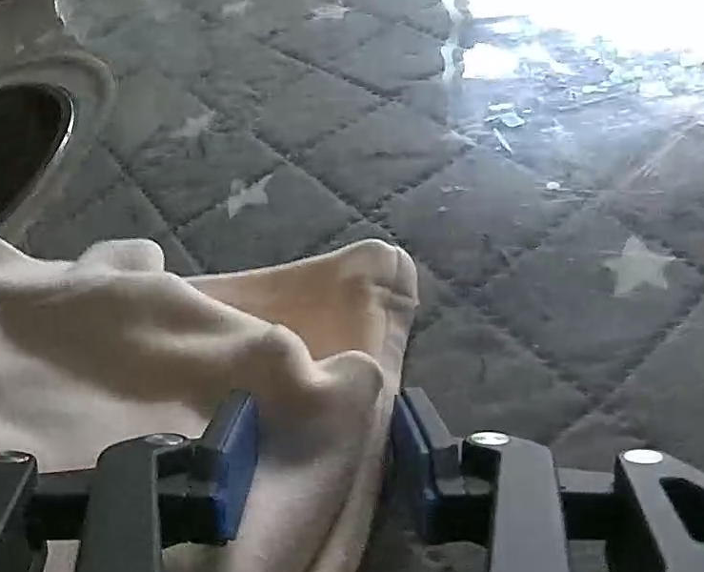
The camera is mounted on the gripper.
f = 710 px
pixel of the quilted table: (655, 190)
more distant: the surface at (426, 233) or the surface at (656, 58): The surface at (656, 58).
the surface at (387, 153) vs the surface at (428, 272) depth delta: 51 millimeters.
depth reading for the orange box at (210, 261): Not in the image.
